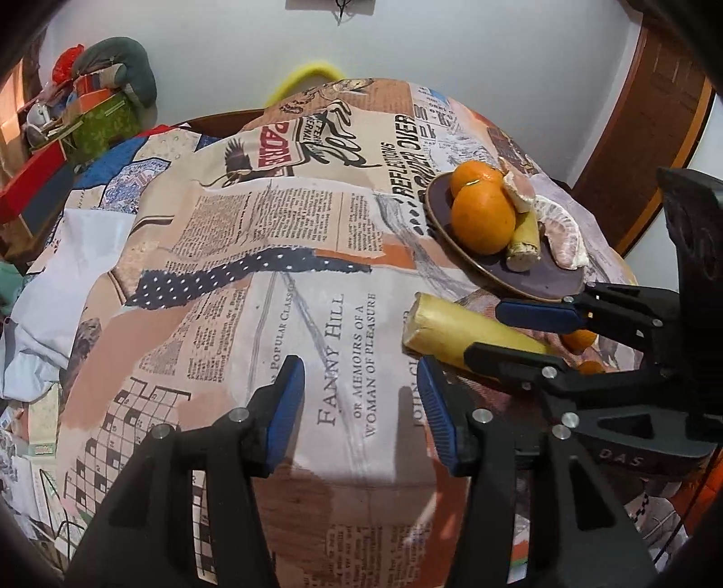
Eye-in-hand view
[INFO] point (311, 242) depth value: 0.198m
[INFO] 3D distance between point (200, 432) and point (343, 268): 0.142m
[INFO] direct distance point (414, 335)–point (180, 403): 0.141m
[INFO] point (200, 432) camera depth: 0.066m
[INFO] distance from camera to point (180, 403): 0.124m
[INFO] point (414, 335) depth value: 0.153m
